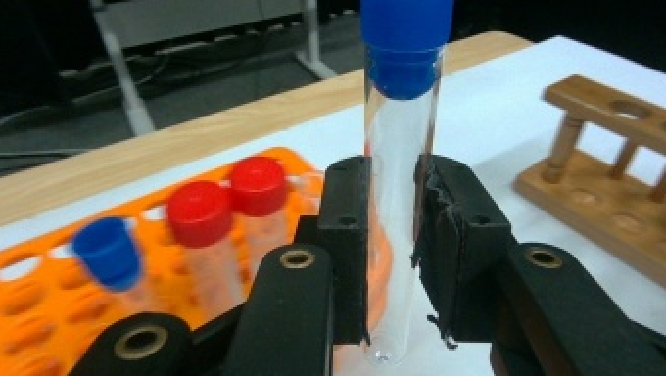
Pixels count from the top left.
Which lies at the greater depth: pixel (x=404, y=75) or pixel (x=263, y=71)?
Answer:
Pixel (x=263, y=71) is further.
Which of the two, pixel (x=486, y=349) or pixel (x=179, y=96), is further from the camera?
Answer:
That's pixel (x=179, y=96).
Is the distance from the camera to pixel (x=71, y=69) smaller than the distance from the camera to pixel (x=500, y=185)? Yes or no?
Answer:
no
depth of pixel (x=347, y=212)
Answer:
About 8.0 cm.
